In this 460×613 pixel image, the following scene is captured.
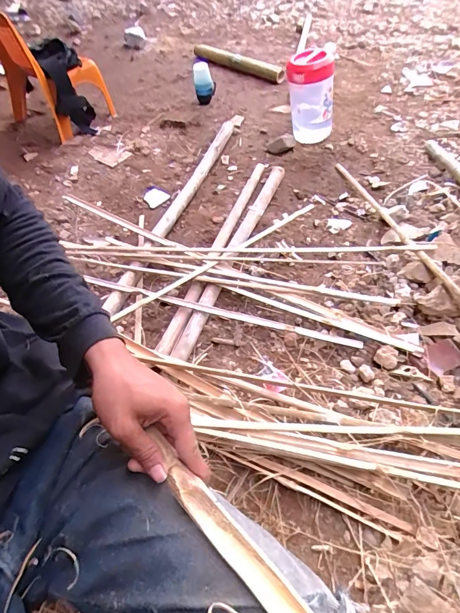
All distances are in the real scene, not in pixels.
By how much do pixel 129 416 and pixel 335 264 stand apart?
0.77 meters

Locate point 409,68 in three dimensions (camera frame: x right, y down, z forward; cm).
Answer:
(85.5, -113.6, 183.6)

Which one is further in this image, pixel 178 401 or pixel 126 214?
pixel 126 214

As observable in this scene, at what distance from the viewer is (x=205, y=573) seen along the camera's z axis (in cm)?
32.7

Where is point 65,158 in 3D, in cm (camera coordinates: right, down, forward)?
(-62.1, -56.0, 145.5)

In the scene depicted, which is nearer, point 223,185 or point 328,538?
point 328,538

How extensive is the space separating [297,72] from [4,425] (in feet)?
4.38

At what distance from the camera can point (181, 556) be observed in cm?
33.8

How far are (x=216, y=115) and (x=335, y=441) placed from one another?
4.780 feet

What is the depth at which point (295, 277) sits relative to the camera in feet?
3.33

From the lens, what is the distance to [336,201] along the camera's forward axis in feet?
3.95

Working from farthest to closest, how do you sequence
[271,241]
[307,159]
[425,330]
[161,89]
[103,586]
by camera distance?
[161,89] > [307,159] > [271,241] > [425,330] > [103,586]

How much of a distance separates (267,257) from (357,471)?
549mm

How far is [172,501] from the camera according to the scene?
0.37 metres

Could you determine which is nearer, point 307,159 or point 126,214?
point 126,214

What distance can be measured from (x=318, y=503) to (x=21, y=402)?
19.76 inches

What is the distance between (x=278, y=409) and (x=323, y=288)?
0.32 meters

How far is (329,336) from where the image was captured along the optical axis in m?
0.85

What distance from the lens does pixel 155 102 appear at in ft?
6.02

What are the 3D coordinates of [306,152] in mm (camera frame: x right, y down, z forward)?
(282, -566, 1415)

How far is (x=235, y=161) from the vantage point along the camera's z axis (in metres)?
1.39

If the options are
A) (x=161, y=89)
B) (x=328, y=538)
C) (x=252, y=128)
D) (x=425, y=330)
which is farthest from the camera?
(x=161, y=89)

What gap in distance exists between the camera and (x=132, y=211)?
1.25 meters
